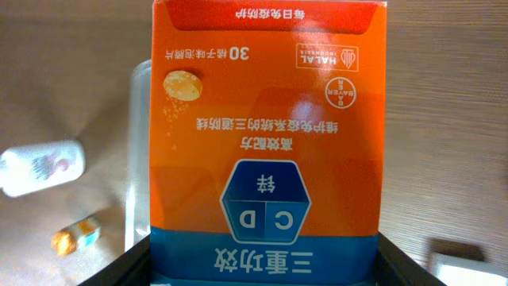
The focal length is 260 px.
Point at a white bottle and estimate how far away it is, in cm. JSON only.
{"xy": [40, 166], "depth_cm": 34.7}
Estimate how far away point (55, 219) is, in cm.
45.3
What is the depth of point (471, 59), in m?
0.253
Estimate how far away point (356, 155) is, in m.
0.067
